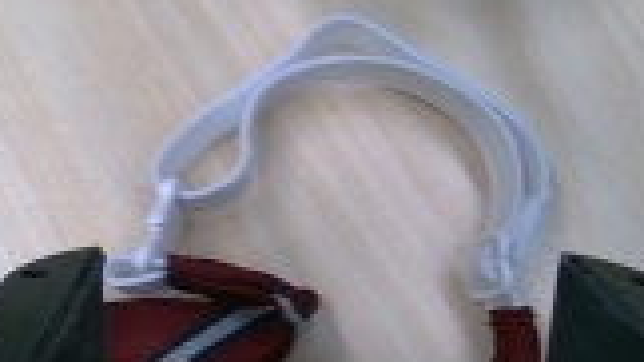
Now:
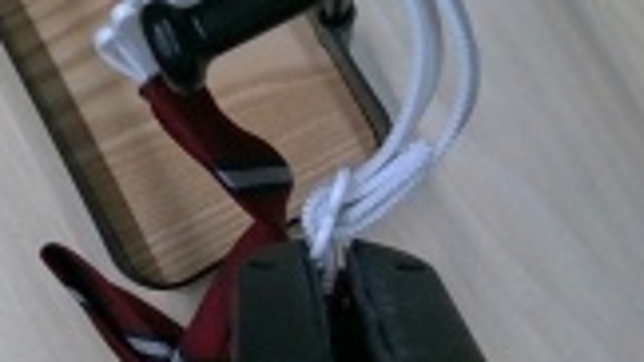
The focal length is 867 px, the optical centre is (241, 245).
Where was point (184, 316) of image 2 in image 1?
[443, 22]
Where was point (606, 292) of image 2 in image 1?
out of view
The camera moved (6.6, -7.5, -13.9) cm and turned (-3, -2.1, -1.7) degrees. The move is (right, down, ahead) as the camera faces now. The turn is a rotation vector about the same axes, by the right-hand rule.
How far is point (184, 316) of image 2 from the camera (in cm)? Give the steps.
Match in image 1: (443, 22)
Lens distortion: small
With the camera's turn undone = (443, 22) rotated by (3, 2.1, 1.7) degrees = (488, -23)
Disparity in y = -23 - 316 = -339 px
Pixels from centre = -23 - 245 = -268 px
Depth = (focal length * move down - pixels from centre * move ahead) / disparity = (867 * (-7.5) - (-268) * (-13.9)) / (-339) = (-6502.5 - 3725.2) / (-339) = -10227.7 / (-339) = 30.2 cm
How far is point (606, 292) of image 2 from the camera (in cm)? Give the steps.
Match in image 1: out of view, so can't triangulate
Depth by eye ≈ 30.0 cm
